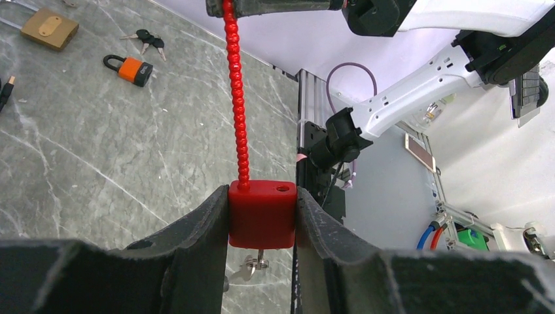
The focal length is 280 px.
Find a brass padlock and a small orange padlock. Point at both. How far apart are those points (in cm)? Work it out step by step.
Brass padlock: pixel (49, 29), depth ≈ 43.0 cm
Small orange padlock: pixel (133, 71), depth ≈ 47.1 cm
Gap across the image ≈ 12.2 cm
Depth gap = 47.1 − 43.0 = 4.1 cm
Distance = √(gap across the image² + depth gap²) = √(12.2² + 4.1²) = 12.9 cm
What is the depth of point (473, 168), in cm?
153.3
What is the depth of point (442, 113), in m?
1.009
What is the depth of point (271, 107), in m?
0.649
